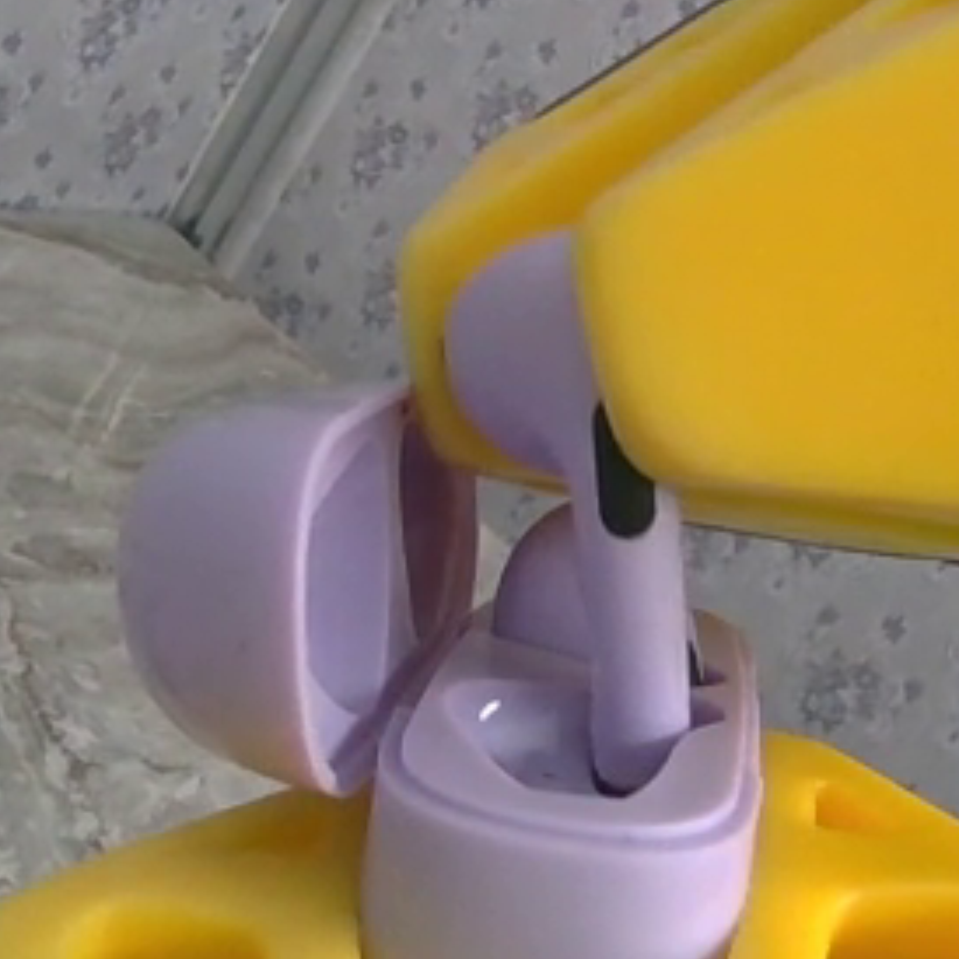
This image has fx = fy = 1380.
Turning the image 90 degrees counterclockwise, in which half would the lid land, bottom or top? bottom
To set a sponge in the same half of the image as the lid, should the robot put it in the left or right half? left
